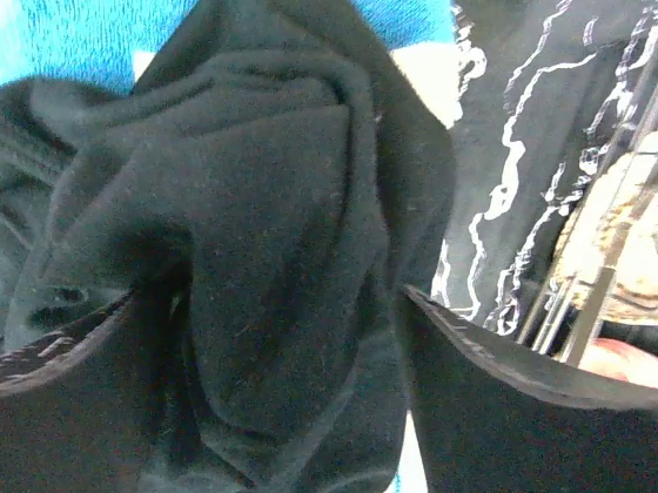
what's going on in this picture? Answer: a crumpled piece of dark fabric lies between two blurry dark gripper fingers, with a bright blue textured cloth behind it and a black surface with white squiggly lines to the right.
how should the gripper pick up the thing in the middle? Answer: pinch a raised fold and lift gently
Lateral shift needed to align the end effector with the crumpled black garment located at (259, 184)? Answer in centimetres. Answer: left 0.4cm
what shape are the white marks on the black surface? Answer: they're thin, wavy, irregular lines.
